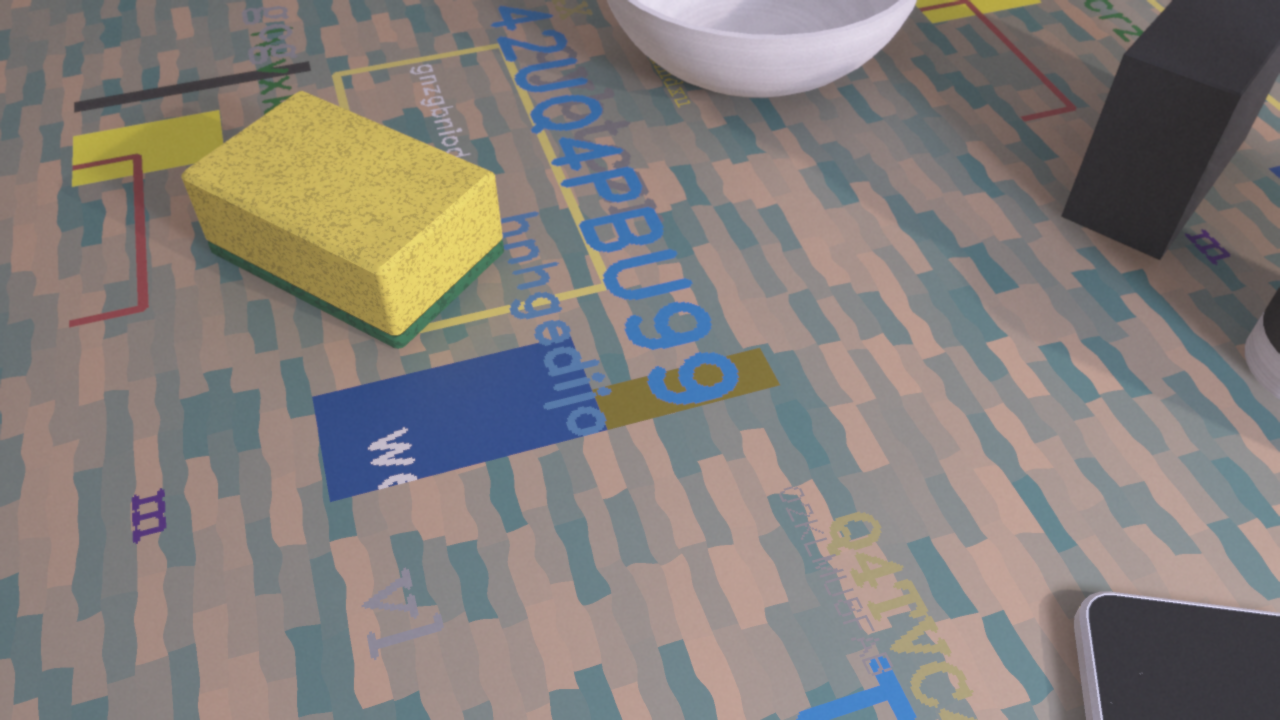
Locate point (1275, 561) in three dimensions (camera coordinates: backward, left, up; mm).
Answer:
(-325, -190, -60)

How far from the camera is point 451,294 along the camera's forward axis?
392mm

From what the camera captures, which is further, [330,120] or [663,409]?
[330,120]

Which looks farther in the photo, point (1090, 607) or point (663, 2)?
point (663, 2)

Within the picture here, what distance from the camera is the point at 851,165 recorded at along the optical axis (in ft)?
1.473

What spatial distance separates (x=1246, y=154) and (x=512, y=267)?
1.016ft

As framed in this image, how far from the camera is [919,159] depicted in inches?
17.78

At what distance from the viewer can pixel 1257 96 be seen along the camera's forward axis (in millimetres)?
405

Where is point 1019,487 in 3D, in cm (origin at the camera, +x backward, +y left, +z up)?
(-34.2, -12.0, -4.0)

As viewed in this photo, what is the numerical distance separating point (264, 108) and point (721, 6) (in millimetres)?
217

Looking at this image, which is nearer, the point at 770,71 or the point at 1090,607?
the point at 1090,607

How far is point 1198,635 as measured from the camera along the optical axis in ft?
0.984

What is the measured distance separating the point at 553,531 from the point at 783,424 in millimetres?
85

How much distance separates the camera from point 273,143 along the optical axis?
0.395m

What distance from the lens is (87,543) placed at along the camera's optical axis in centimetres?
32.8

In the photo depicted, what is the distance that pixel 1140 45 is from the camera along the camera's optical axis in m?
0.374

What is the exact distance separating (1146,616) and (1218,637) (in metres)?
0.019
